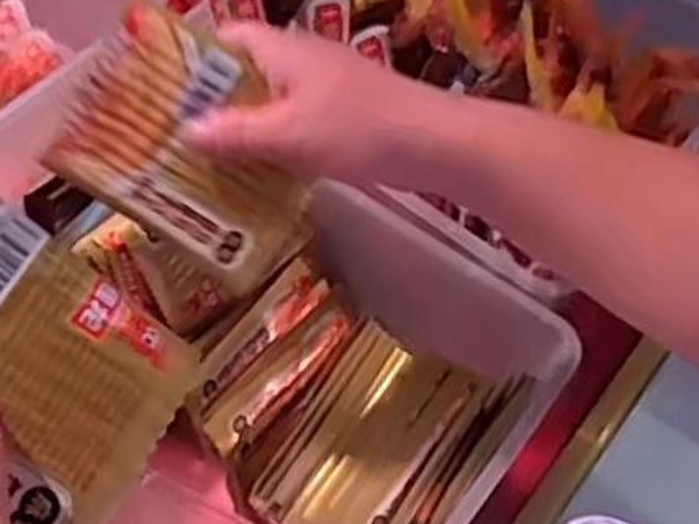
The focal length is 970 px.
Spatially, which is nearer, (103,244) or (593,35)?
(103,244)

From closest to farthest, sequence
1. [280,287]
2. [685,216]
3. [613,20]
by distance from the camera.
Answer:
1. [685,216]
2. [280,287]
3. [613,20]

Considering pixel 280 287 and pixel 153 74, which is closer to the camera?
pixel 153 74

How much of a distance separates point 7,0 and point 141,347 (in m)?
0.454

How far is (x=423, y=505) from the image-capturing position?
0.507 m

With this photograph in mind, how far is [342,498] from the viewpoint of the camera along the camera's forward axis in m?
0.499

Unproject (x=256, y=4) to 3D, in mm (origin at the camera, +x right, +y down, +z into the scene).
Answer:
(-59, -164, 609)

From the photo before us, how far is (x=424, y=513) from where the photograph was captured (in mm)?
505

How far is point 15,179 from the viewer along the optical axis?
521mm

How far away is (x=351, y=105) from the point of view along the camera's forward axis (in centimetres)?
38.6

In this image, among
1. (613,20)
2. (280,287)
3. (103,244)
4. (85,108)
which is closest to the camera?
(85,108)

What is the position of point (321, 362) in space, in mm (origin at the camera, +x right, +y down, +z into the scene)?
(-17, 59, 577)

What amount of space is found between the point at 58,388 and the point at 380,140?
0.599 feet

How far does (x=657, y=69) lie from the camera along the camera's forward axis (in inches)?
27.05

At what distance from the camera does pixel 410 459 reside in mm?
514

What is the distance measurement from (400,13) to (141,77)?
0.805 ft

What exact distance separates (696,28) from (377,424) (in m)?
0.389

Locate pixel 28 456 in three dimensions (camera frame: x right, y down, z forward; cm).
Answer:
(-8.3, 5.0, 24.5)

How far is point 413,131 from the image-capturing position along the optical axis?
0.385 m

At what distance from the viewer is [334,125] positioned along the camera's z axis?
1.277 ft

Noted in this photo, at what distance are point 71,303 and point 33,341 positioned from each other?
0.015 metres

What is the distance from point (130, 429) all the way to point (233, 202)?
18.1 cm

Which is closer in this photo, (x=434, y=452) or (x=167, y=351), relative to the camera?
(x=167, y=351)
